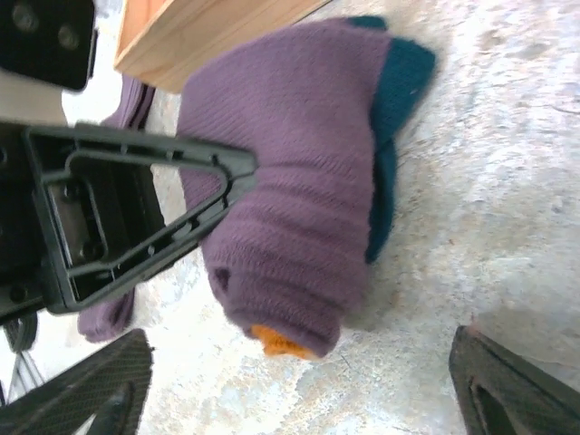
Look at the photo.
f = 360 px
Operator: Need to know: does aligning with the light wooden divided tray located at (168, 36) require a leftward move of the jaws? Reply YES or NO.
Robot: YES
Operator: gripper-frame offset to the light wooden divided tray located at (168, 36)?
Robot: left 7.5 centimeters, then up 7.8 centimeters, then forward 15.3 centimeters
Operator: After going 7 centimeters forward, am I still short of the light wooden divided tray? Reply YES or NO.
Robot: YES
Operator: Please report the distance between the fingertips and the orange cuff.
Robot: 1 centimeter
